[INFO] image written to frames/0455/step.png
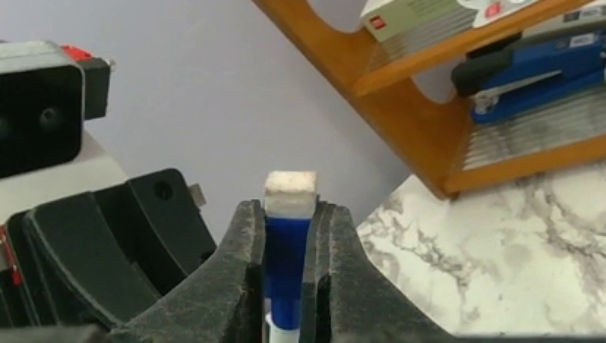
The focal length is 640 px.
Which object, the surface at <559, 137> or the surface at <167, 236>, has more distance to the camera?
surface at <559, 137>

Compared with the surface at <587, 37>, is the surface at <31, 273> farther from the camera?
No

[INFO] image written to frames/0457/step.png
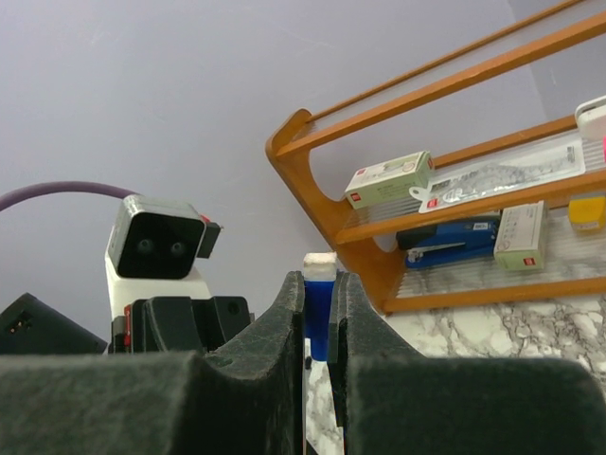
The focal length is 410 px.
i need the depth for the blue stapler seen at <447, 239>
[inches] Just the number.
22.9

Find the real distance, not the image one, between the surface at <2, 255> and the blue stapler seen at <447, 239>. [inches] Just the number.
23.6

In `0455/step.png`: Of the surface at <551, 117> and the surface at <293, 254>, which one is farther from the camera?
surface at <551, 117>

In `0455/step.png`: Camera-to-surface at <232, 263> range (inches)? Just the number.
4.1

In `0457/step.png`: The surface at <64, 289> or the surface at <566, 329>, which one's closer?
surface at <566, 329>

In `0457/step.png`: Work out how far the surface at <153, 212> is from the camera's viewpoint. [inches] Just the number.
8.9

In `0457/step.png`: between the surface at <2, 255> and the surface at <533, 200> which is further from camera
surface at <2, 255>

